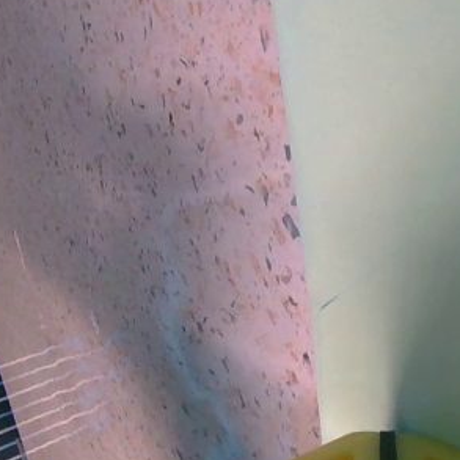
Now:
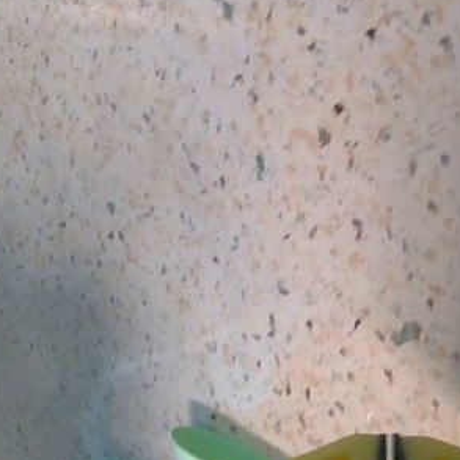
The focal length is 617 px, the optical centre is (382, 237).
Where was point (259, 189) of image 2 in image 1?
out of view
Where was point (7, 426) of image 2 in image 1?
[36, 142]
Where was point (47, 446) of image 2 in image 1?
[76, 145]
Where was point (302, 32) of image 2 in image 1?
out of view
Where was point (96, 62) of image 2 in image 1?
out of view
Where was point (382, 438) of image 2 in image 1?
on the gripper
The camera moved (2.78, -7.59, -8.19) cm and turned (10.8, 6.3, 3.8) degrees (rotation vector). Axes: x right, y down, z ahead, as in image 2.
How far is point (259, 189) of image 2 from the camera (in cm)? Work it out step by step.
Match in image 1: out of view, so can't triangulate
Depth by eye ≈ 12.9 cm
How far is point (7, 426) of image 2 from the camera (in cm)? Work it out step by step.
Match in image 1: (36, 142)
Lens distortion: too large to triangulate
Depth by eye ≈ 29.7 cm
